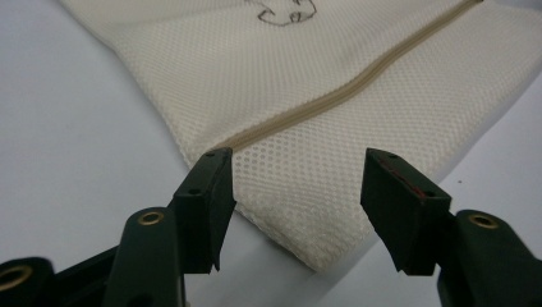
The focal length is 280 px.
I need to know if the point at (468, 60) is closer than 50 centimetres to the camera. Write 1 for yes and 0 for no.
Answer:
1
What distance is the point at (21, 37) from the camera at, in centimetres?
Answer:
I'd estimate 22.3 centimetres.
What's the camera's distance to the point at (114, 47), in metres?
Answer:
0.208 metres from the camera.
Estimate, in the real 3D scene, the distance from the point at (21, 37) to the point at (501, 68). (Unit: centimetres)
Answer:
roughly 38.2 centimetres
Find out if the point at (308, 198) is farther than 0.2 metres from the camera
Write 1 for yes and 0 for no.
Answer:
0
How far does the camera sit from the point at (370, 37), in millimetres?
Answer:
It's 224 millimetres away.
